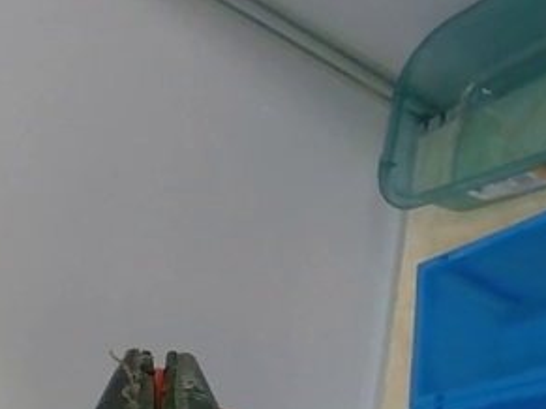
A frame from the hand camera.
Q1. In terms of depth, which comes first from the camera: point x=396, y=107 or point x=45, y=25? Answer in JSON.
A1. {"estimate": "point x=45, y=25"}

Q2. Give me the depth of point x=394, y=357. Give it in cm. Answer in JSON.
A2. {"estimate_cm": 98.3}

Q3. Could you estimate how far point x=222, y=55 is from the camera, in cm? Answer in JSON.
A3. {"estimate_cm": 101.3}

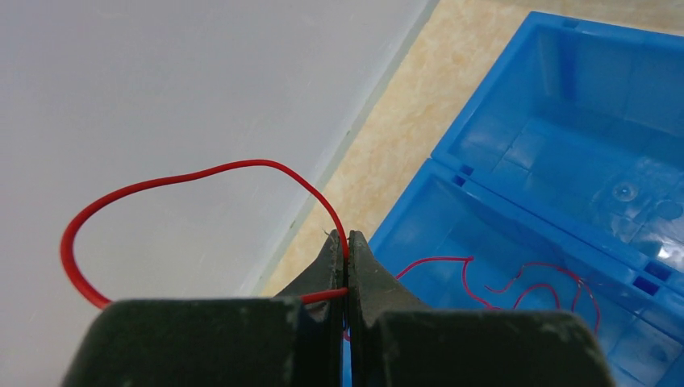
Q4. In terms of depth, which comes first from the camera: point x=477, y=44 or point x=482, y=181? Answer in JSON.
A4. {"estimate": "point x=482, y=181"}

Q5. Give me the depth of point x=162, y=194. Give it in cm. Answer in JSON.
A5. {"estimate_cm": 39.2}

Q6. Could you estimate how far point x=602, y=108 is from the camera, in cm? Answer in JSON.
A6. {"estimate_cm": 33.3}

